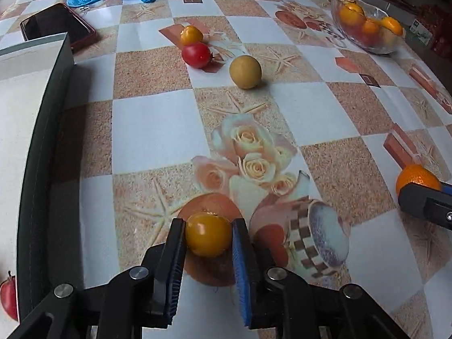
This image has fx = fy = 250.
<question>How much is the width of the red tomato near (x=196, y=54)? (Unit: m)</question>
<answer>About 0.023 metres across.</answer>
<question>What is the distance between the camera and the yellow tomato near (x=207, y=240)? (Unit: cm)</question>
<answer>Depth: 10.9 centimetres.</answer>
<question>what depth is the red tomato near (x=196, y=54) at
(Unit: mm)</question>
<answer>190 millimetres or so.</answer>
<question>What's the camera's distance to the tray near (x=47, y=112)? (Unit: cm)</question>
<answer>It's about 13.6 centimetres away.</answer>
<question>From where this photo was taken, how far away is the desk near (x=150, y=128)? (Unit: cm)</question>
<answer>I'd estimate 16.6 centimetres.</answer>
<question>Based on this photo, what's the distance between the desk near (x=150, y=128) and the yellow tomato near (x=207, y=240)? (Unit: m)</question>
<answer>approx 0.090 metres</answer>
